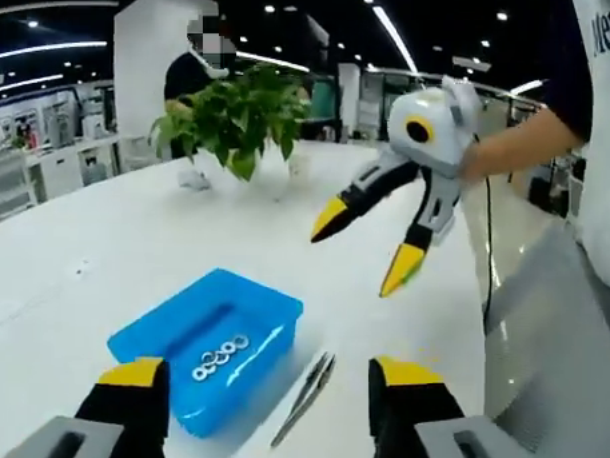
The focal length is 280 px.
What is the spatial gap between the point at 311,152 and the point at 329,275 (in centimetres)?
111.0

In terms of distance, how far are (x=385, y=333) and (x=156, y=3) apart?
3.728 m

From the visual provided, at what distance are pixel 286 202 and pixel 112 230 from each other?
43.2 cm

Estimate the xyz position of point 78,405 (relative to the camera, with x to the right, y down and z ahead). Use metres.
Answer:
(-0.214, 0.175, 0.166)

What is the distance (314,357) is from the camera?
0.931ft

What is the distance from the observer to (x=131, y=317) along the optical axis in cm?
29.8

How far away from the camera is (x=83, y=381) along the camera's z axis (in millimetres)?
194

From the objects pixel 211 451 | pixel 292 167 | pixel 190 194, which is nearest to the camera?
pixel 211 451

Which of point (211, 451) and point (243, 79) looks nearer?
point (211, 451)

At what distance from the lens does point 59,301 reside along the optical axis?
290 mm

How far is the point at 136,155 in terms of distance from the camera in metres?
2.557

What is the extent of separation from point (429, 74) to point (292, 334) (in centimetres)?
700.5

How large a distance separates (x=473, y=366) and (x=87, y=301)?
0.520 meters

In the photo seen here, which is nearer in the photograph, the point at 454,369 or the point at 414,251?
the point at 414,251

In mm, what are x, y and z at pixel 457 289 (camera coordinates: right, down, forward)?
(254, 95, 410)

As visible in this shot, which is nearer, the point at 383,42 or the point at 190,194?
the point at 190,194

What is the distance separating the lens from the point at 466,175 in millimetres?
254

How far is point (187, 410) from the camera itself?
200 millimetres

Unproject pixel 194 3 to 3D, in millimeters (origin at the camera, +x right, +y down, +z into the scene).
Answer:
(-1260, -2875, 2500)

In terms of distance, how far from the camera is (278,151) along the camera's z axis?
1.417m

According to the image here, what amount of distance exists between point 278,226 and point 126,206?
1.405 ft

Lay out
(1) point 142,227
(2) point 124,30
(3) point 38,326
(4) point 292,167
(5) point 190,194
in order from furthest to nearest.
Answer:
(2) point 124,30 → (4) point 292,167 → (5) point 190,194 → (1) point 142,227 → (3) point 38,326

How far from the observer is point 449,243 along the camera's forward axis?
563mm
